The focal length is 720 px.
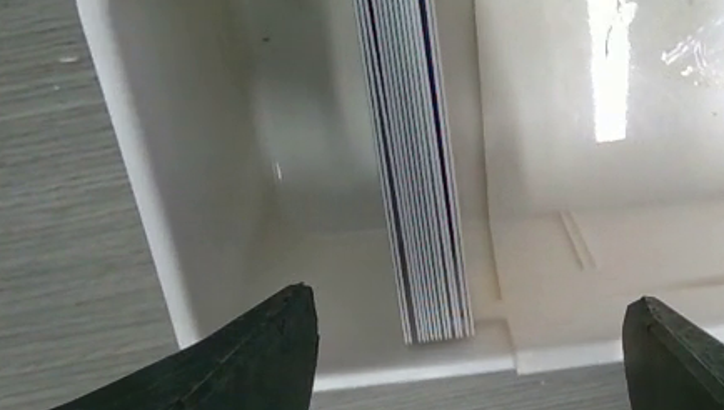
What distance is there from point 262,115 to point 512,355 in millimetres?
93

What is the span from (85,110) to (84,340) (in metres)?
0.074

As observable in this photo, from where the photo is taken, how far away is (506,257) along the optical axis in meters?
0.192

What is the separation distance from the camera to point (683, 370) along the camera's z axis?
0.096 meters

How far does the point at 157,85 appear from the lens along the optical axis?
14.5 cm

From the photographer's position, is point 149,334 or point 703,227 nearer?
point 703,227

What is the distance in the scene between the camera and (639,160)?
19.9 centimetres

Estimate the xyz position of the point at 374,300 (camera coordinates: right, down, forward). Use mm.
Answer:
(4, 24, 180)

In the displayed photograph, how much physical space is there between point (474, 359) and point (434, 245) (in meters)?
0.029

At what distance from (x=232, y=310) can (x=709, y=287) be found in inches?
4.59

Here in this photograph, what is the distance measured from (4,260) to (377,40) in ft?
0.467

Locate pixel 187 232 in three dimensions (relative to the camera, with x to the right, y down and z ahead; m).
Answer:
(-0.034, 0.006, 0.154)

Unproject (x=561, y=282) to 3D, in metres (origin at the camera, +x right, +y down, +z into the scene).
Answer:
(0.051, 0.020, 0.178)

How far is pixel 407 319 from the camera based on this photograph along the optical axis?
15.9 cm

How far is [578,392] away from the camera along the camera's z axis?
0.236 metres

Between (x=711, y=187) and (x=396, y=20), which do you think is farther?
(x=711, y=187)

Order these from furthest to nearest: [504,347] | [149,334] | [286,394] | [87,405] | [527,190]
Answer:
1. [149,334]
2. [527,190]
3. [504,347]
4. [286,394]
5. [87,405]

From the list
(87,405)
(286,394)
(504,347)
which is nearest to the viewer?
(87,405)

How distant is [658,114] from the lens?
0.192 m

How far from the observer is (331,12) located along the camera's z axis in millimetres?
188

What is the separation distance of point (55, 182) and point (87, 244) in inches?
0.77

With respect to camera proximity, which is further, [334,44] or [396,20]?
[334,44]

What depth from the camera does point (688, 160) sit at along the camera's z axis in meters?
0.197
